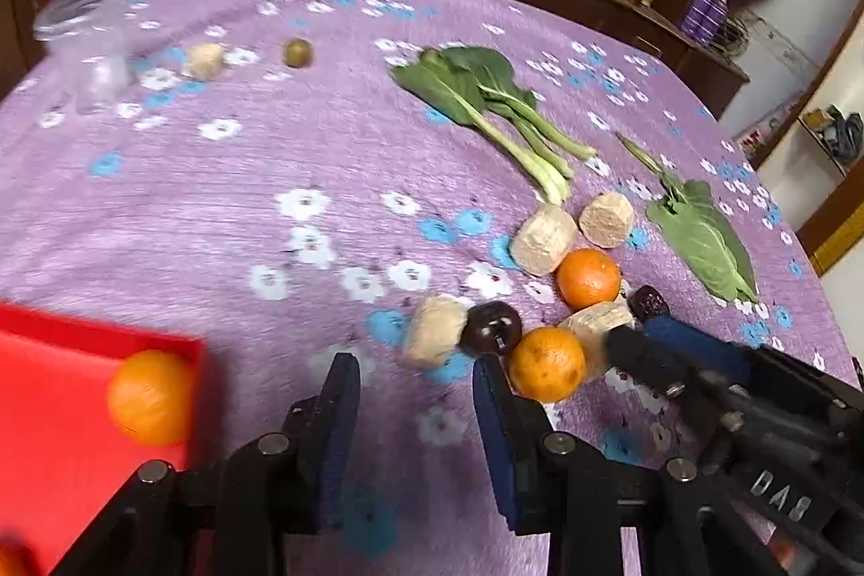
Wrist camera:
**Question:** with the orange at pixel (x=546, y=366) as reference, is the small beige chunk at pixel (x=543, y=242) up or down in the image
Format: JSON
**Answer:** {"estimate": "up"}

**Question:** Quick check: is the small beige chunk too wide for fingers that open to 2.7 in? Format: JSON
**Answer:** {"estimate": false}

